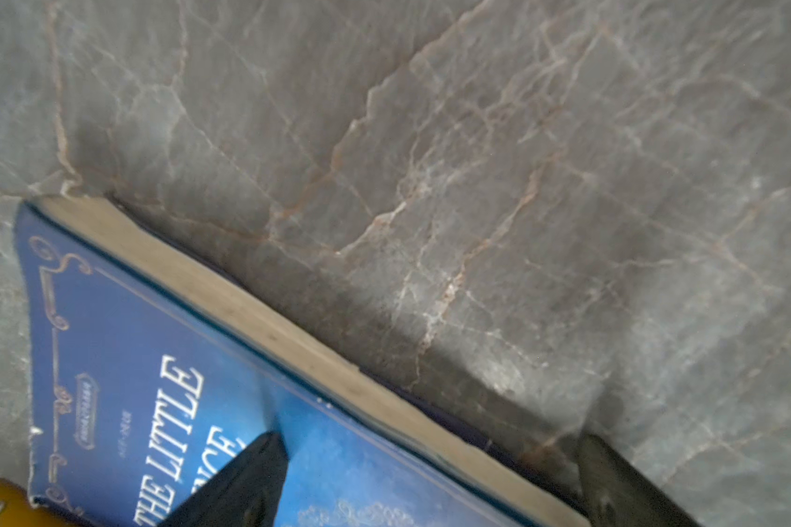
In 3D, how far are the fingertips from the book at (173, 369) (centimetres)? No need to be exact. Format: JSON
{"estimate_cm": 8}
